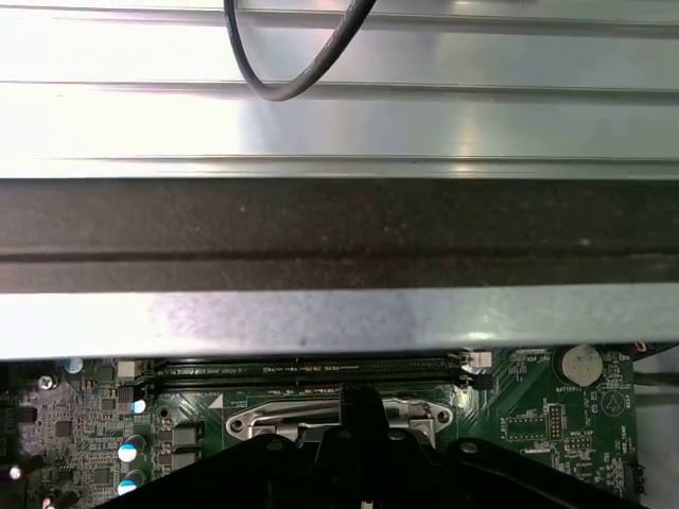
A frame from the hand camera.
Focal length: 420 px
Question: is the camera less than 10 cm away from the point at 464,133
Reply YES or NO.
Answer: NO.

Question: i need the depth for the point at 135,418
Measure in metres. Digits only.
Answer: 0.188

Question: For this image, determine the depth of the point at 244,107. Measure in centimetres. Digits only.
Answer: 22.4

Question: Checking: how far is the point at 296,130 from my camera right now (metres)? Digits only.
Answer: 0.227

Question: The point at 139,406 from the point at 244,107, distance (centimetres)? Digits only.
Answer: 15.6

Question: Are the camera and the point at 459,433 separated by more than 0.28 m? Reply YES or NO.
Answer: NO.

